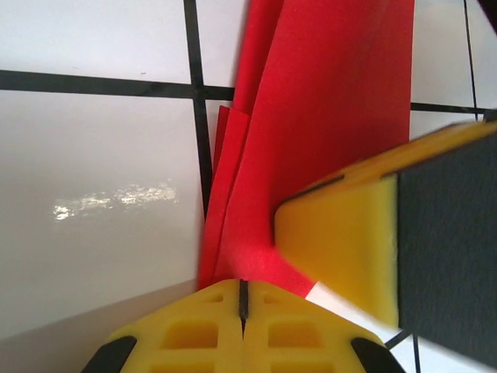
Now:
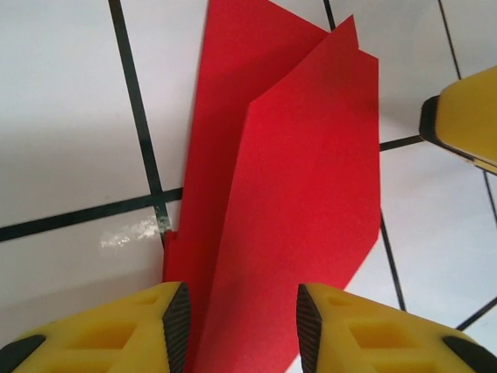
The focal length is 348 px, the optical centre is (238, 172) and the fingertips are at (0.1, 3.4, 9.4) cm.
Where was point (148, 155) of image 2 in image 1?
[193, 37]
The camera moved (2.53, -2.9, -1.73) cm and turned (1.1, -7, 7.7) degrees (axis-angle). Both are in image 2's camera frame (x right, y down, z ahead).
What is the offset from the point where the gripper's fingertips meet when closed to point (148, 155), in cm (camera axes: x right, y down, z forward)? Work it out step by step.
Same point in image 1: (193, 37)
Lens distortion: small
With the camera's turn undone = (193, 37) rotated by (-1.1, 7, -7.7) degrees = (219, 50)
Shift in y = 50 - 155 = -105 px
Pixels from centre = 50 - 172 = -122 px
Depth = (focal length * move down - pixels from centre * move ahead) / shift = (348 * (-2.9) - (-122) * (-1.73)) / (-105) = (-1009.2 - 211.06) / (-105) = -1220.26 / (-105) = 11.6 cm
Right of the camera = (x - centre x) * depth / focal length = (148 - 238) * 11.6 / 348 = -3.0 cm
Down from the camera = (y - centre y) * depth / focal length = (155 - 172) * 11.6 / 348 = -0.6 cm
Offset = (right, down, depth) - fingertips = (-3.0, -0.6, 11.6) - (0.1, 3.4, 9.4) = (-3.1, -4.0, 2.2) cm
Is that point where the fingertips would close? no
